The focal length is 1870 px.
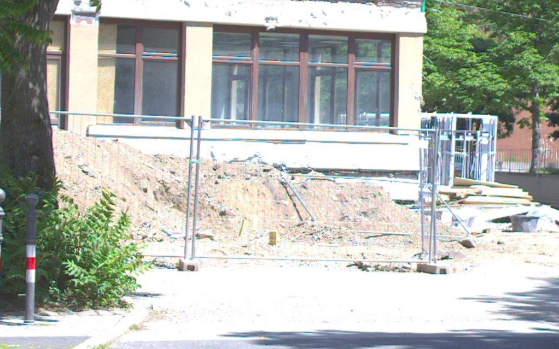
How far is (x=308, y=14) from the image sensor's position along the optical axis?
4615 centimetres

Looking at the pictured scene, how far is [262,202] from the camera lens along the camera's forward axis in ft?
113

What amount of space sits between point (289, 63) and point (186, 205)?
42.5ft

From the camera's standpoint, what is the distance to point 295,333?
16.6 meters

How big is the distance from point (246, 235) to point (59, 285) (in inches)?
700

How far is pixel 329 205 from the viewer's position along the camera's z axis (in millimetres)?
34893

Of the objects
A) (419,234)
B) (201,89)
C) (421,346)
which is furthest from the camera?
(201,89)

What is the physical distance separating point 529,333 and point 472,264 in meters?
11.6

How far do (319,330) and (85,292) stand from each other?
223cm

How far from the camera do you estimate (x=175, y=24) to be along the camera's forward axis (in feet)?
148

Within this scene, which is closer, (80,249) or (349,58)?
(80,249)

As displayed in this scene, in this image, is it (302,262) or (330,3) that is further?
(330,3)

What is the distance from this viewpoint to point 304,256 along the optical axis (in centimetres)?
2805

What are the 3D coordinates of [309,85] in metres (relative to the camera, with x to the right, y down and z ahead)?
(0.87, -2.51, 53.18)

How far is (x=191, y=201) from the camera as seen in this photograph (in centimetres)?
3406

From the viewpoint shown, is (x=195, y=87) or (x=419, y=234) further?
(x=195, y=87)

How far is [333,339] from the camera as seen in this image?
16.1 metres

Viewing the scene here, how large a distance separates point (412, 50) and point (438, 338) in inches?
1237

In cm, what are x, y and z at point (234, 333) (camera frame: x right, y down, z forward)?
(-39, 137, 1624)

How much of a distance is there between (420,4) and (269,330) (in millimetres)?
31360

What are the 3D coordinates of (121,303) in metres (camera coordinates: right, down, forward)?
(-1.39, 1.13, 16.51)

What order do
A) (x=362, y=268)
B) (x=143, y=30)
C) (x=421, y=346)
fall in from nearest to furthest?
(x=421, y=346) → (x=362, y=268) → (x=143, y=30)

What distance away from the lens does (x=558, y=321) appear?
18.9m
